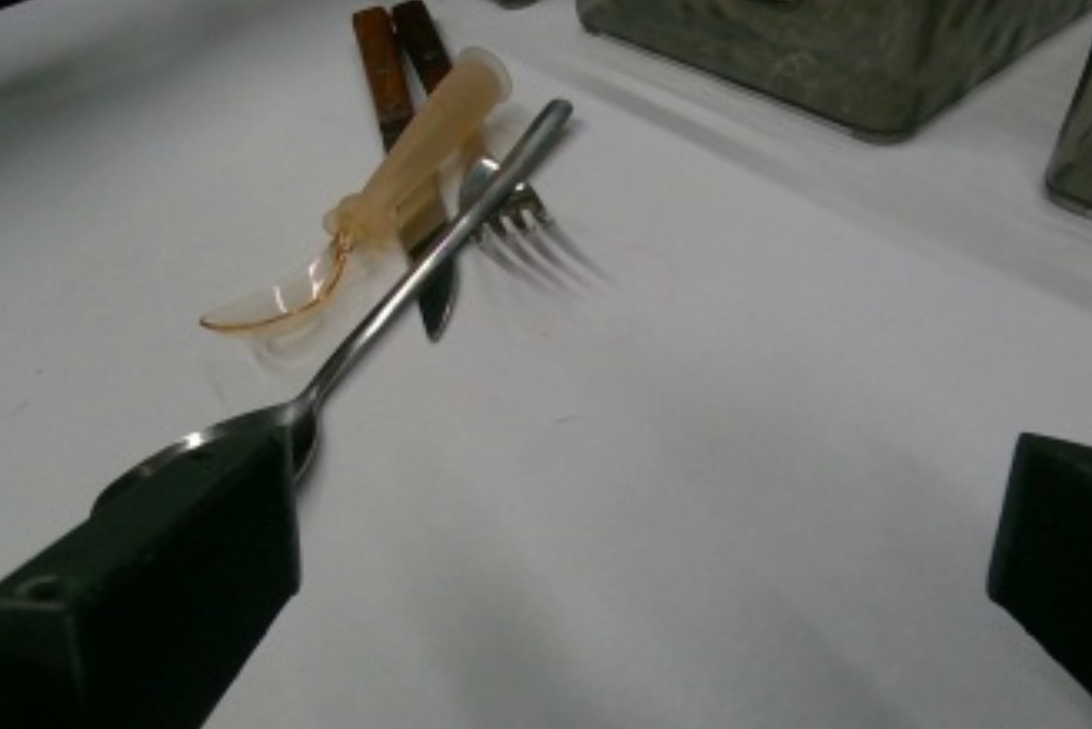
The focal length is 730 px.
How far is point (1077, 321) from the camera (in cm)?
15.7
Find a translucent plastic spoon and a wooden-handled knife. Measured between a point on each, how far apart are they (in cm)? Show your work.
Translucent plastic spoon: pixel (361, 221), depth ≈ 20.6 cm
Wooden-handled knife: pixel (424, 211), depth ≈ 21.7 cm
Offset in the image plane ≈ 1.7 cm
Depth offset = 21.7 - 20.6 = 1.1 cm
Straight-line distance = √(offset in the image plane² + depth offset²) = √(1.7² + 1.1²) = 2.0 cm
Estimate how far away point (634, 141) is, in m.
0.232
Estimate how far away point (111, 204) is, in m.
0.265
